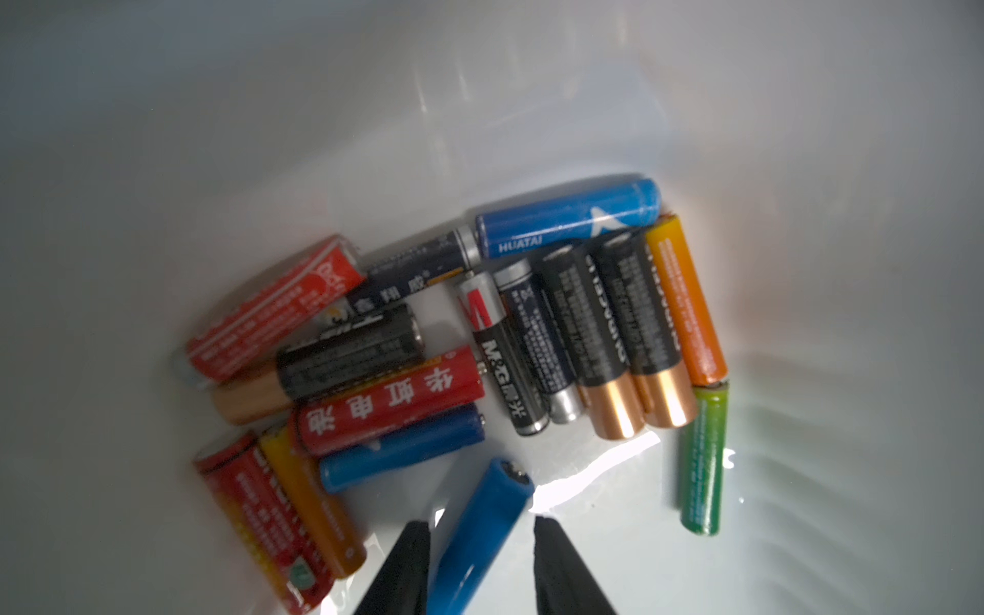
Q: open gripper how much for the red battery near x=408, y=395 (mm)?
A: Best guess: 13 mm.
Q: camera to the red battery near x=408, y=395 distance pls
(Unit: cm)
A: The red battery near x=408, y=395 sits about 8 cm away.
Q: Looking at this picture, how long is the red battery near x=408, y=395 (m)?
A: It measures roughly 0.05 m.
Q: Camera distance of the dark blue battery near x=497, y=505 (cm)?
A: 9 cm or so.
